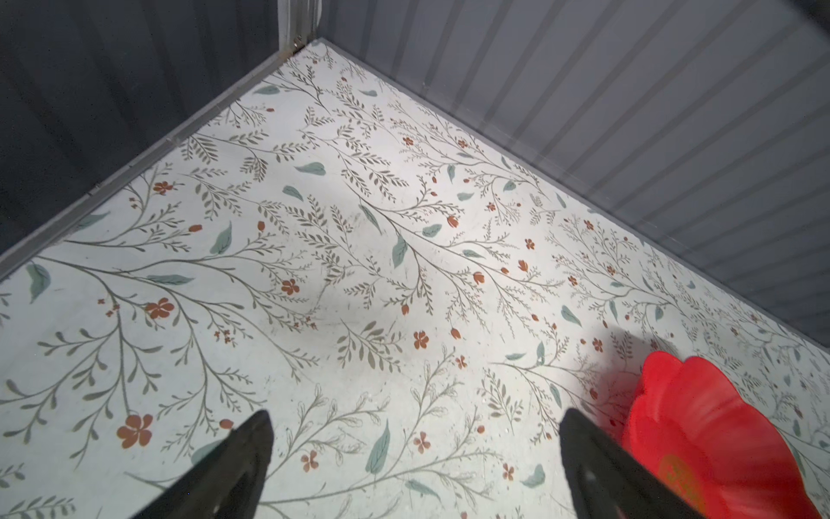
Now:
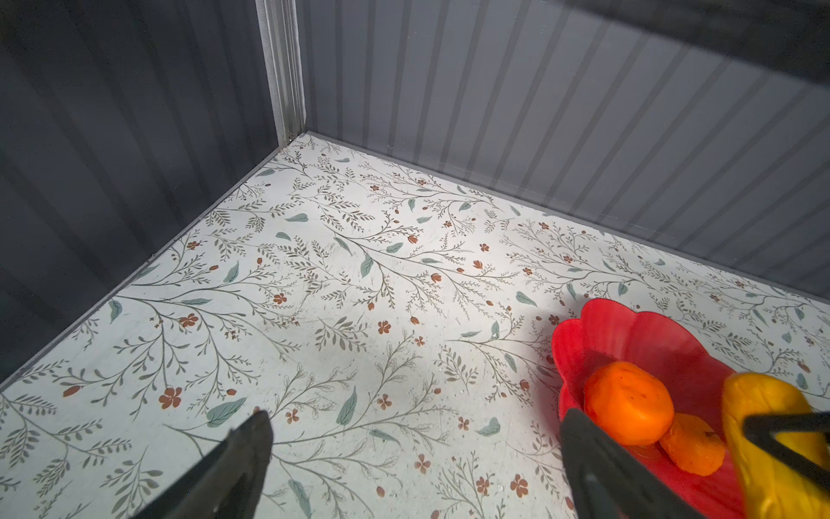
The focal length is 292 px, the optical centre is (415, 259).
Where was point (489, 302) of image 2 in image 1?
[534, 317]
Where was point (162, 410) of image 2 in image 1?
[123, 451]
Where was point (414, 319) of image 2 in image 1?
[455, 332]
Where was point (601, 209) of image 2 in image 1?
[644, 215]
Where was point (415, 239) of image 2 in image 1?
[455, 222]
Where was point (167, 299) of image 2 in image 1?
[125, 270]
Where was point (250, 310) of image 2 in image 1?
[249, 300]
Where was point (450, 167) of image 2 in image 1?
[492, 129]
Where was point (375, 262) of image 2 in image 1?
[409, 248]
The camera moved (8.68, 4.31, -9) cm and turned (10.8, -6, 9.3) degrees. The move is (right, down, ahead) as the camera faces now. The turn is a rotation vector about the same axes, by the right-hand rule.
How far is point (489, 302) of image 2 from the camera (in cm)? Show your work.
Same point in image 1: (534, 317)
Lens distortion: small
Corrected for the turn = (534, 317) rotated by (-10.8, 6, -9.3) degrees = (593, 356)
Shift in x = 593 - 489 = 104 px
Pixels from centre = 593 - 415 = 178 px
Depth = (focal length * move right - pixels from centre * move ahead) / shift = (292 * 8.68 - 178 * (-9)) / 104 = (2534.56 - (-1602)) / 104 = 4136.56 / 104 = 39.8 cm
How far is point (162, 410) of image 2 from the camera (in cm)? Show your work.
Same point in image 1: (123, 451)
Lens distortion: small, but non-square pixels can throw off triangulation
Estimated depth ~ 25.9 cm
